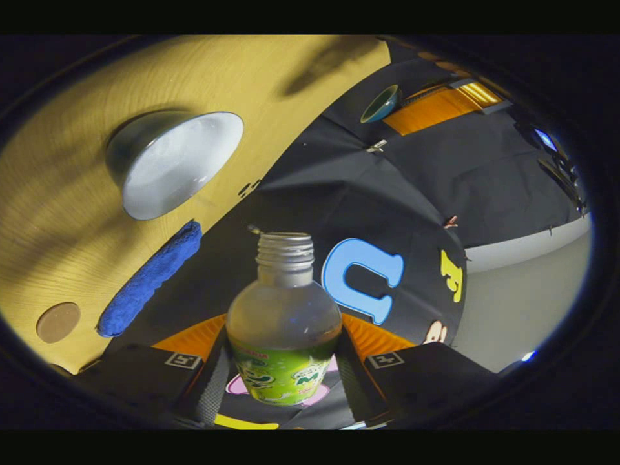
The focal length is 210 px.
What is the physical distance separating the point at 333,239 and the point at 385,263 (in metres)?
0.191

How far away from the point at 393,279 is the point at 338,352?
593mm

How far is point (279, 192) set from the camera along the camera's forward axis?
2.018ft

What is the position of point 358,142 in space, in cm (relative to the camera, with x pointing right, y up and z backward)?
(17.2, 34.5, -62.4)

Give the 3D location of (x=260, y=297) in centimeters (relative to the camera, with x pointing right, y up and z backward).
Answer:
(-2.3, -3.6, -9.3)

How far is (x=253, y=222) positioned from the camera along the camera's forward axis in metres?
0.601

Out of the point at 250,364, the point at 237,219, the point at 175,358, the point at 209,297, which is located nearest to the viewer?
the point at 175,358

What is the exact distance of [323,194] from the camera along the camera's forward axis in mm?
622

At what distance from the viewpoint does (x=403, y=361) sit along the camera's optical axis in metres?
0.065

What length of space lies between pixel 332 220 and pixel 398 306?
411mm

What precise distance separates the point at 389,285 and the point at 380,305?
8.2 cm

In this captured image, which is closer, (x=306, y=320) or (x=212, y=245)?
(x=306, y=320)

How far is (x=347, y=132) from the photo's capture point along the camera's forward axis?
0.624m

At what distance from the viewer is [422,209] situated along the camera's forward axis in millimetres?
638

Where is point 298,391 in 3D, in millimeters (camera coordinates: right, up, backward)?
(-2, -114, -93)

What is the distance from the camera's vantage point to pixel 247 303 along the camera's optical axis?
9.2 centimetres

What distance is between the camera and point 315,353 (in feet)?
0.281

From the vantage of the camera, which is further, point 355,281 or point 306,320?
point 355,281

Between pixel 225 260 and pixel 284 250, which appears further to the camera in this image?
pixel 225 260

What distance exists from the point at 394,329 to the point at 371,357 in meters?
0.707

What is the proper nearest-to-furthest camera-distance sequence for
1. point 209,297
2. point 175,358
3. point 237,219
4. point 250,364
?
1. point 175,358
2. point 250,364
3. point 209,297
4. point 237,219

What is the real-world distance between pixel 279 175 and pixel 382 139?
0.392 m

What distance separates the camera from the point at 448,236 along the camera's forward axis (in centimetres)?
65.4
